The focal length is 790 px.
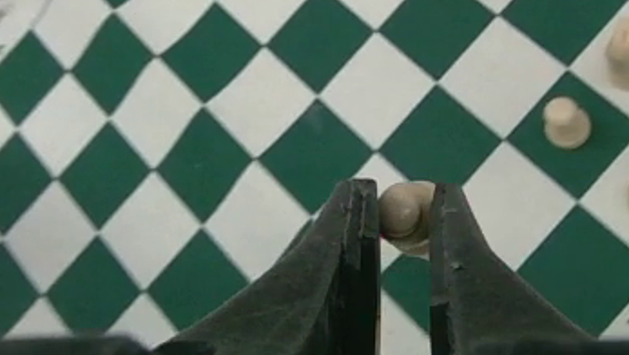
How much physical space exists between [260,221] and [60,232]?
0.100m

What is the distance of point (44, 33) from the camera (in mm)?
406

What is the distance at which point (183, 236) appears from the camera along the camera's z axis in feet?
1.145

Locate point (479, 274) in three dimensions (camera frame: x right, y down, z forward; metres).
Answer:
(0.020, 0.012, 0.096)

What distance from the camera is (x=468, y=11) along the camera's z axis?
31.4 cm

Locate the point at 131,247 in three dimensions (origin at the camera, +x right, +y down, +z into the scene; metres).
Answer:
(-0.077, 0.029, 0.359)

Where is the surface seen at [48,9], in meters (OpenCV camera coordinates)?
(-0.131, -0.084, 0.408)

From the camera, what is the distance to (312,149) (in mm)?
331

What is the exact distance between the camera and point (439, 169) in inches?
12.05

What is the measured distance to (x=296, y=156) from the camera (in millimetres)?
334

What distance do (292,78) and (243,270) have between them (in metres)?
0.083

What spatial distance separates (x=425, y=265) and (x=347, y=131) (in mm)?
227

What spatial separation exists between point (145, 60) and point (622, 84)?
21.5 cm

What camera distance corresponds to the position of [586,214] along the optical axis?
11.00 inches

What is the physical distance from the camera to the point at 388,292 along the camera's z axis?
9.4 centimetres

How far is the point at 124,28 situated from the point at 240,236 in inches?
4.80

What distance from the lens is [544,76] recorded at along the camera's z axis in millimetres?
295

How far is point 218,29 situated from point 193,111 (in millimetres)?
39
